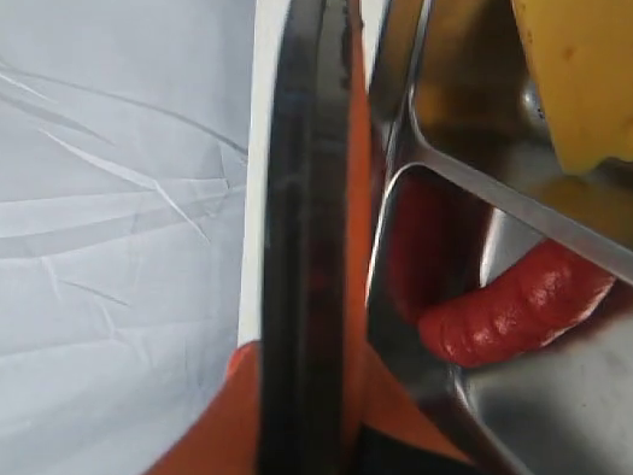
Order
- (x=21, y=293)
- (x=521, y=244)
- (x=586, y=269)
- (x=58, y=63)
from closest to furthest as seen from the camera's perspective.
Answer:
1. (x=586, y=269)
2. (x=521, y=244)
3. (x=58, y=63)
4. (x=21, y=293)

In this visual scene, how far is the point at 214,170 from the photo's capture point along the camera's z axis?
23.91 inches

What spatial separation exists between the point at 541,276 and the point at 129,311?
503 millimetres

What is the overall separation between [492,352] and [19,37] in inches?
18.40

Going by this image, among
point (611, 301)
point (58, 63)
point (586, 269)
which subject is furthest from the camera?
point (58, 63)

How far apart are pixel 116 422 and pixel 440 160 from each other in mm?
561

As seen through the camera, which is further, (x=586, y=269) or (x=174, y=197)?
(x=174, y=197)

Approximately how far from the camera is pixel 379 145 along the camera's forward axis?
218 millimetres

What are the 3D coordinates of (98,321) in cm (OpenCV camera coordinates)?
(-22.1, 8.5, 60.1)

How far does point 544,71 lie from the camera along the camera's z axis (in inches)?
6.89

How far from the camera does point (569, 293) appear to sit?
18.6cm

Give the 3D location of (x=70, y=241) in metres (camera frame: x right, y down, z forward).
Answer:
(-0.236, 0.004, 0.566)

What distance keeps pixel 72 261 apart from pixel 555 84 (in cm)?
50.5

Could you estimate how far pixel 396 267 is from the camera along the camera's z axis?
0.247m

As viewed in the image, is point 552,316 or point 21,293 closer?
point 552,316

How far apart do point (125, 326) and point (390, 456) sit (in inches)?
22.85

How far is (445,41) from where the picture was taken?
0.684 ft

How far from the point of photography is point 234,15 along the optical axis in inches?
22.41

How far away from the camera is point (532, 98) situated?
225 millimetres

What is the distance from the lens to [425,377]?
27.6 cm

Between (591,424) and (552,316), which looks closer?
(552,316)

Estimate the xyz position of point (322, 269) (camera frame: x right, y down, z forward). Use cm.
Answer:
(0.1, 0.4, 7.2)

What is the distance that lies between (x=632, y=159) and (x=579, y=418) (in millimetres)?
98
